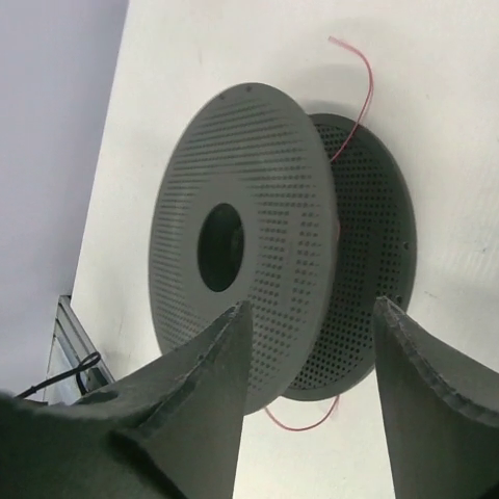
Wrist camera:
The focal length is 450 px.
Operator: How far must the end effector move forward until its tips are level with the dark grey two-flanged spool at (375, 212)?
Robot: ~0.108 m
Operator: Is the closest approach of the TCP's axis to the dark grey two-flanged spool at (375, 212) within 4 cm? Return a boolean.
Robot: False
